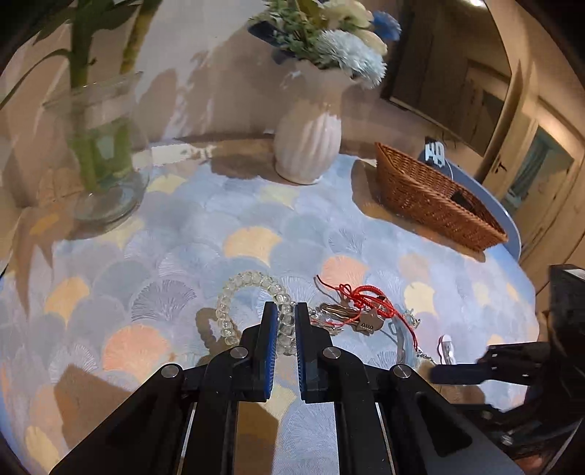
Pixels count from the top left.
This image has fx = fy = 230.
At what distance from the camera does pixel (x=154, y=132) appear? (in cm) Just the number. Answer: 26.0
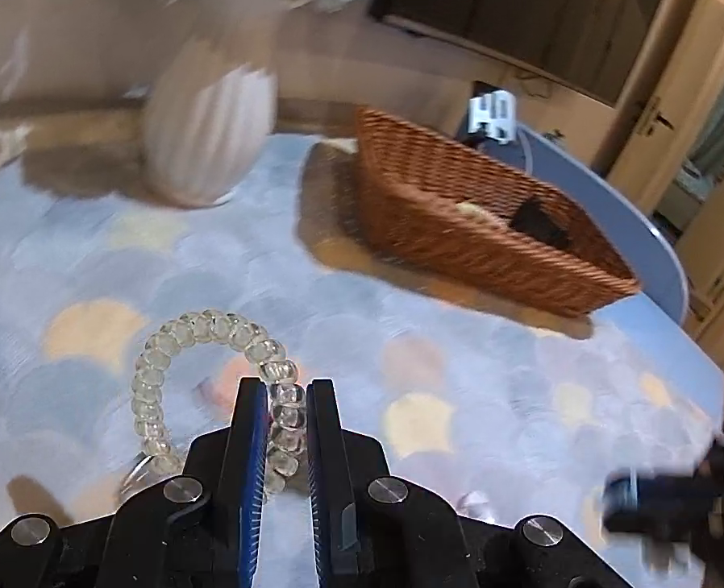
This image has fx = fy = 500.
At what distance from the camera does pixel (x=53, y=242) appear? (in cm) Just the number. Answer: 26.2
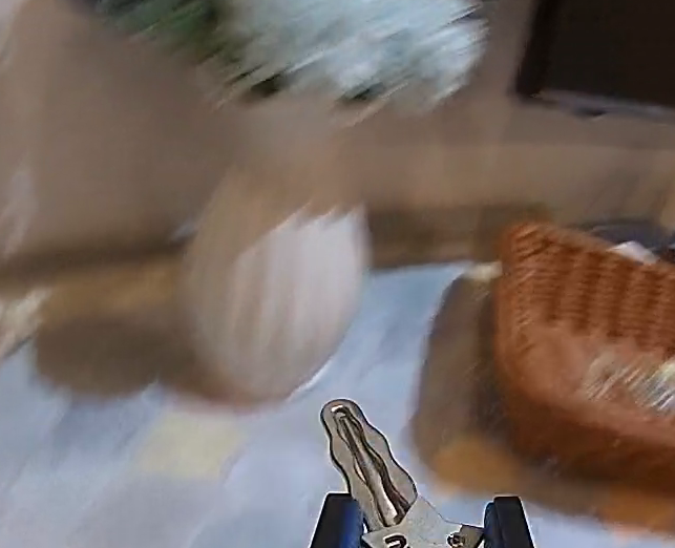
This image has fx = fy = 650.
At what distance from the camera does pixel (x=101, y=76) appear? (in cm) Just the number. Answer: 33.6
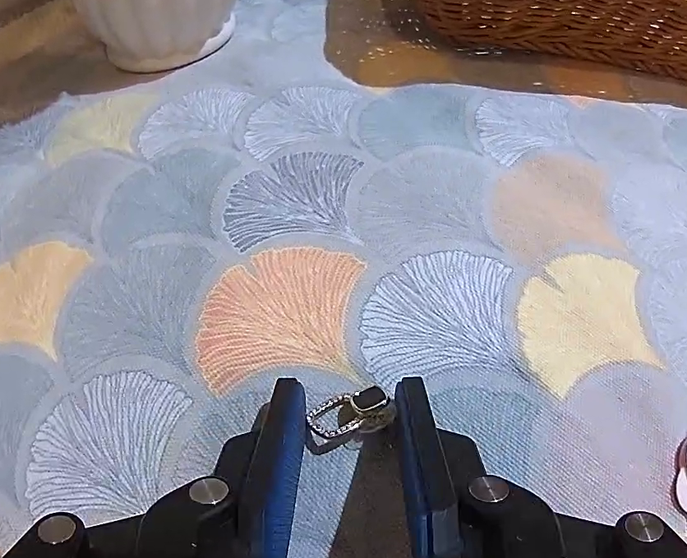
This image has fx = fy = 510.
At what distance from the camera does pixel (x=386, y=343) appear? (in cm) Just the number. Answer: 14.2
